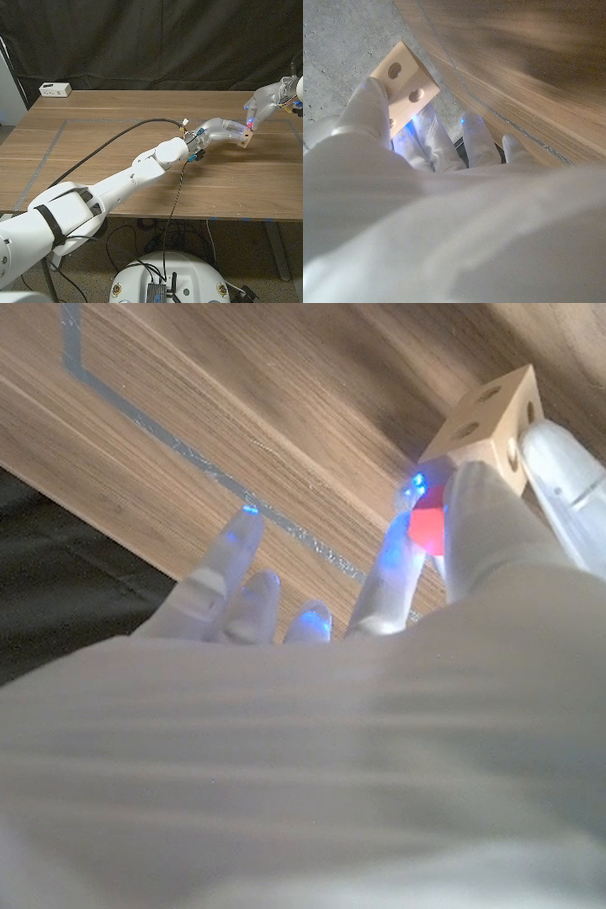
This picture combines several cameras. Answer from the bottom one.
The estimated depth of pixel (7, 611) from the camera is 509 mm.
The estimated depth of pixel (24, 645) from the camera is 504 mm.
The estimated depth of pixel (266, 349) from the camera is 295 mm.
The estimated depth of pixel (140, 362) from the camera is 344 mm.
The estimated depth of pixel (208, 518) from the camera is 467 mm.
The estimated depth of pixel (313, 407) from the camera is 315 mm.
